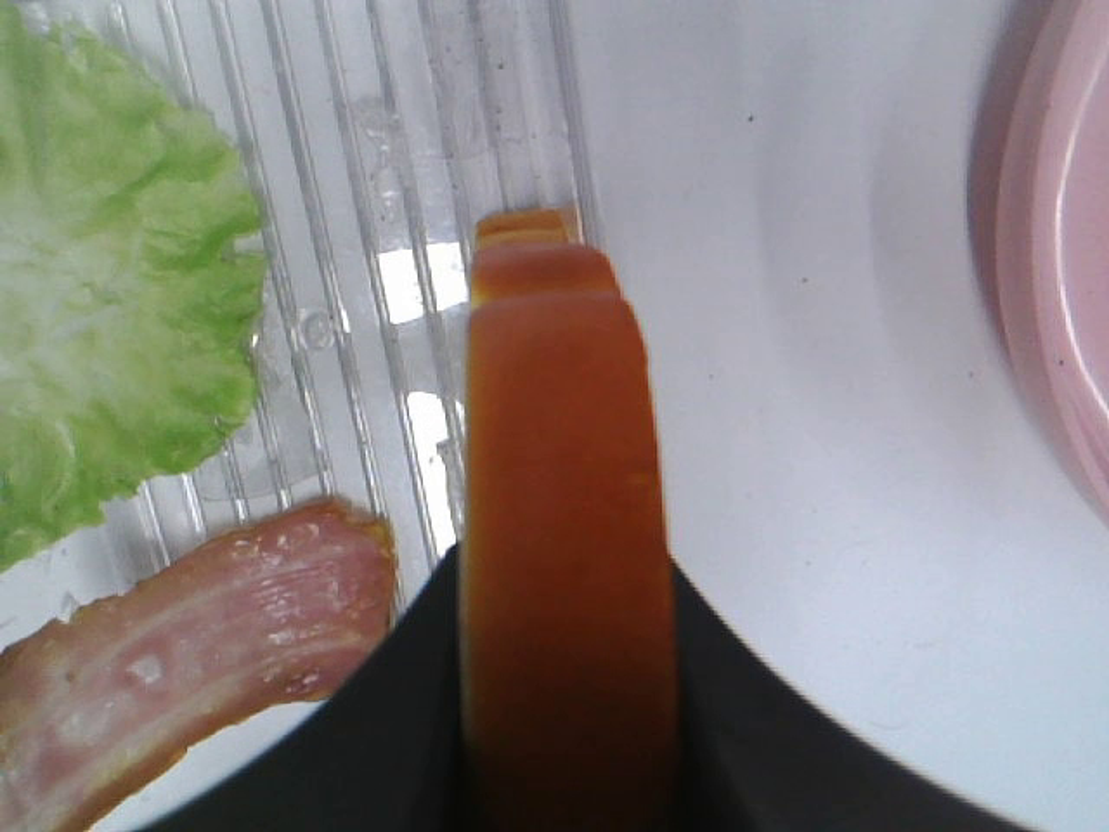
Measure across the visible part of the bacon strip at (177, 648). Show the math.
Actual span: about 4.0 cm
Edges: (141, 582), (220, 727)
Apparent span = sqrt((220 - 141)^2 + (727 - 582)^2) = 165 px
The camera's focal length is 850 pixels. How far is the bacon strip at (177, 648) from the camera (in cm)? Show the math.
Depth = focal length * actual span / apparent span = 850 * 4.0 / 165 = 20.6 cm
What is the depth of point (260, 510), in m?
0.210
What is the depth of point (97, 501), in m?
0.190
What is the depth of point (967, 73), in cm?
19.4
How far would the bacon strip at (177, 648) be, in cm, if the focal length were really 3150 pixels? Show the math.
Depth = focal length * actual span / apparent span = 3150 * 4.0 / 165 = 76.4 cm
